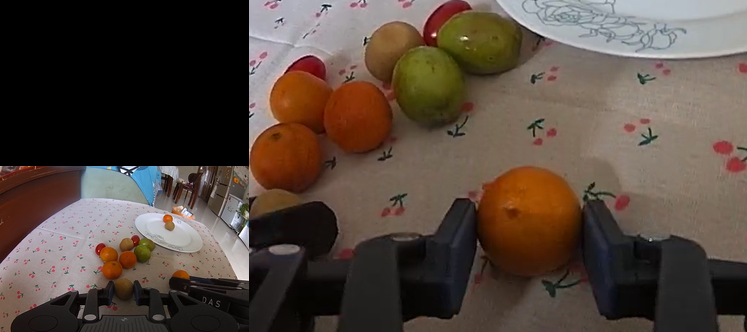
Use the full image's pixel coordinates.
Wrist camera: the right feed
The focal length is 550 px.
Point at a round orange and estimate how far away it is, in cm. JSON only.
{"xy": [528, 228], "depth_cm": 13.4}
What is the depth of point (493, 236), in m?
0.137
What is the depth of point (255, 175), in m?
0.207
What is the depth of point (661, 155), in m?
0.182
